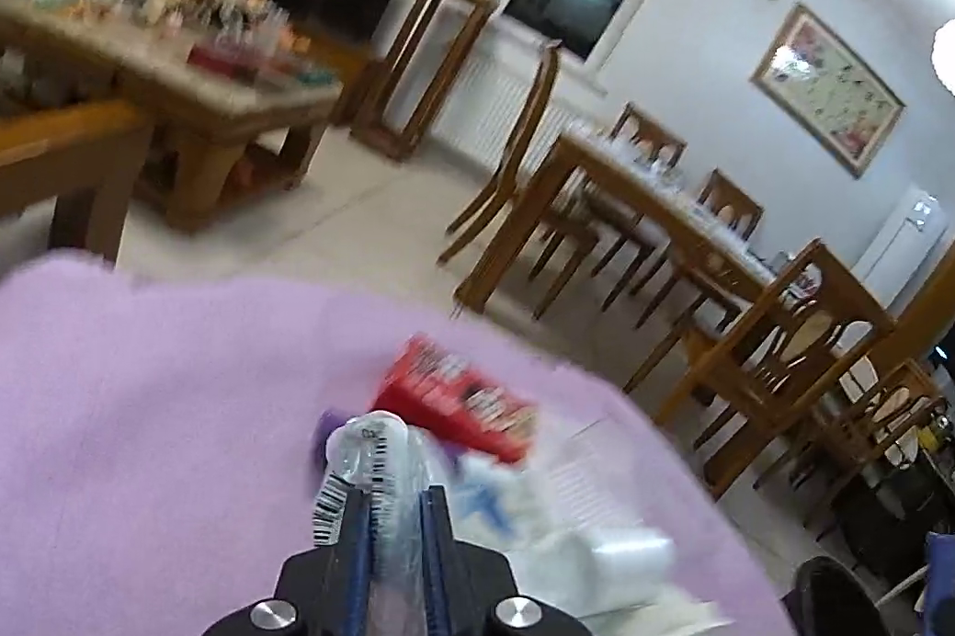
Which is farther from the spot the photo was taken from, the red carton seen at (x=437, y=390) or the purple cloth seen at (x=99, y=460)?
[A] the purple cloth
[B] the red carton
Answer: [B]
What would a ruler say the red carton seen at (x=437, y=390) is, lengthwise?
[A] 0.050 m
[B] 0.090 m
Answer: [B]
